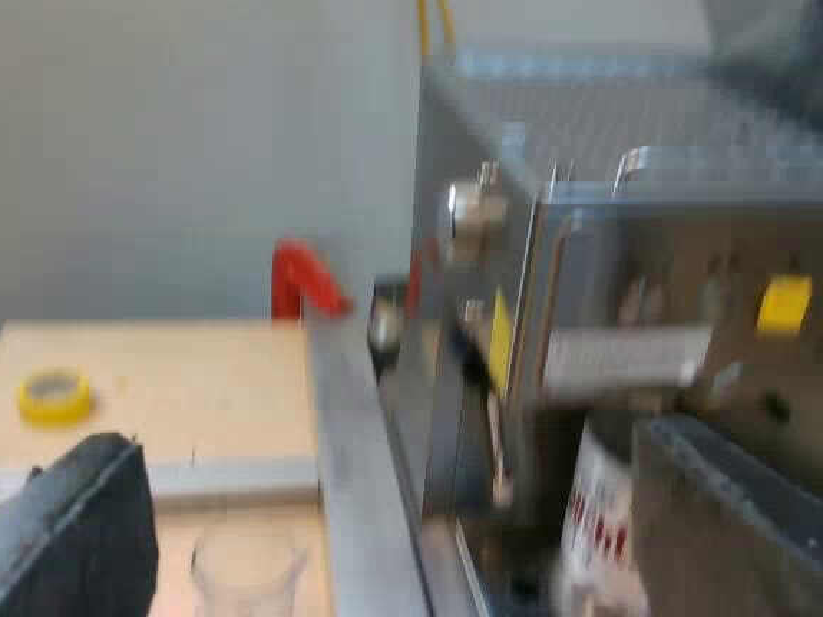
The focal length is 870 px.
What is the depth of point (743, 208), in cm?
33.5
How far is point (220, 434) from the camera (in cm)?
68.6
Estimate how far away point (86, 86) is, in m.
0.870
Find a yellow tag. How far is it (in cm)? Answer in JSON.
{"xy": [786, 297], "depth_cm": 35.5}
